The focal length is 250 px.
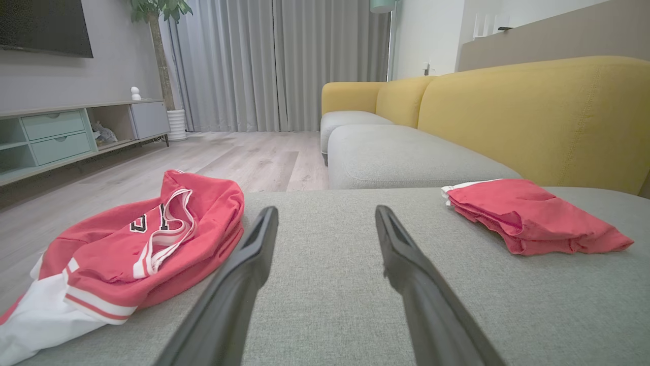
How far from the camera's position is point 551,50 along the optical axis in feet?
3.324

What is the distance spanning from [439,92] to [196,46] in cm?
339.4

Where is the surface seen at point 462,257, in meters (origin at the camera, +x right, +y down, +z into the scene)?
(0.160, 0.074, 0.286)

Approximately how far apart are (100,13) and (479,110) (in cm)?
323.3

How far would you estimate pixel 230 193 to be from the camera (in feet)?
1.160

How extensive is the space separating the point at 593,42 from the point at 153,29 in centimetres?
361.2

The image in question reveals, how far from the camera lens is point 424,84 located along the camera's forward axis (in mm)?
1659

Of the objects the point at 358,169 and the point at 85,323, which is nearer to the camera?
the point at 85,323

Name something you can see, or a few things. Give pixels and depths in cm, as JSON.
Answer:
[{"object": "TV cabinet", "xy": [60, 137], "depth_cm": 153.1}]

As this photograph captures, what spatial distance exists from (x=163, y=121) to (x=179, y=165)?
93.4 cm

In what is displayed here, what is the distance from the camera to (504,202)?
1.108 feet

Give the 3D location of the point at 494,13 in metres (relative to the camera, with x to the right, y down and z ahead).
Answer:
(1.148, -1.226, 1.616)

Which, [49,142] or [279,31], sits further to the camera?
[279,31]

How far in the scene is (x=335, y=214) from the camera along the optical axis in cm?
39.1

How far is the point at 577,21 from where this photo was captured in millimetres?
889

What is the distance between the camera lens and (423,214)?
0.384 metres

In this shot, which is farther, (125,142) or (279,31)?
(279,31)

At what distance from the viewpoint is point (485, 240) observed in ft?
1.037
